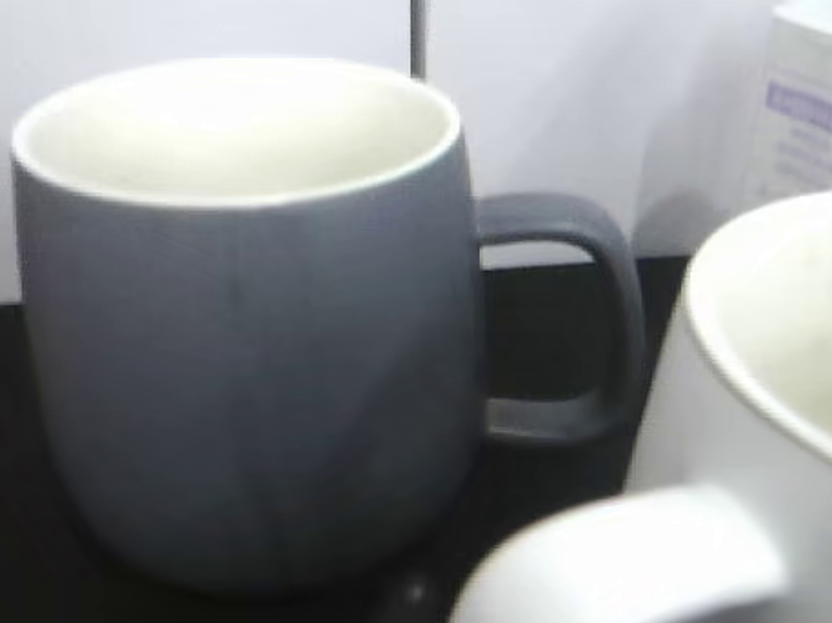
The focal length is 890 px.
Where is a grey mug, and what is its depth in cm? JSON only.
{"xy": [253, 327], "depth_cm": 14.3}
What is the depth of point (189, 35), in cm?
24.2
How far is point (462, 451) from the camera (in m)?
0.183
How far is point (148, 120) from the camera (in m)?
0.184
